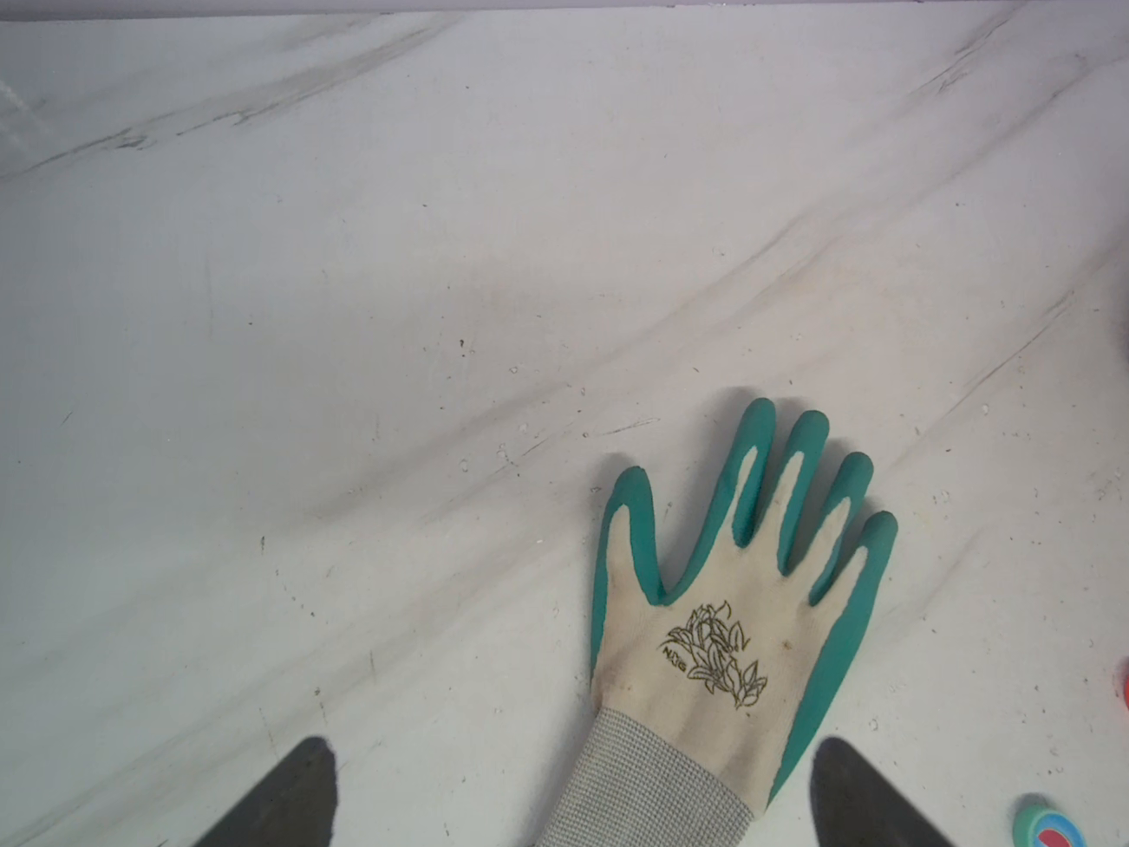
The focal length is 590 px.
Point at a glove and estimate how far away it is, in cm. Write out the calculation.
Pixel: (719, 663)
Endpoints: (592, 645), (821, 718)
Apparent size = √((821 − 592)² + (718 − 645)²) = 240 px
Real size ≈ 10.2 cm
Depth = focal length × real size ÷ apparent size = 590 × 10.2 ÷ 240 = 25.1 cm
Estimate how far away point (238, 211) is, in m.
0.319
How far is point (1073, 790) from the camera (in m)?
0.255
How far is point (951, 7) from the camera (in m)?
0.397
